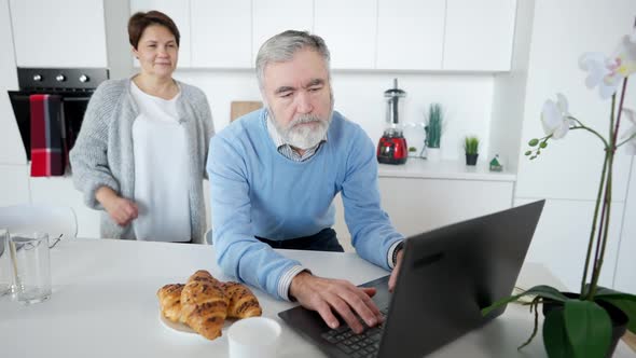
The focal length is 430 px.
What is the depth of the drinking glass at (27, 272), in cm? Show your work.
Opposite edges: (28, 233), (32, 303)
True size ≈ 15.3 cm
Apparent size = √((32 − 28)² + (303 − 233)²) = 70 px
Distance = focal length × true size ÷ apparent size = 430 × 15.3 ÷ 70 = 94.0 cm
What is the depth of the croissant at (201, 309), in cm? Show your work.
Opposite edges: (205, 270), (205, 338)
True size ≈ 12.1 cm
Apparent size = 338 − 270 = 68 px
Distance = focal length × true size ÷ apparent size = 430 × 12.1 ÷ 68 = 76.5 cm
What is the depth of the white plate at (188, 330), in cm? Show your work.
Opposite edges: (158, 314), (236, 320)
True size ≈ 14.3 cm
Apparent size = √((236 − 158)² + (320 − 314)²) = 78 px
Distance = focal length × true size ÷ apparent size = 430 × 14.3 ÷ 78 = 78.8 cm
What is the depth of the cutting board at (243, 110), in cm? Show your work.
Opposite edges: (229, 117), (262, 102)
True size ≈ 24.6 cm
Apparent size = √((262 − 229)² + (117 − 102)²) = 36 px
Distance = focal length × true size ÷ apparent size = 430 × 24.6 ÷ 36 = 293.8 cm
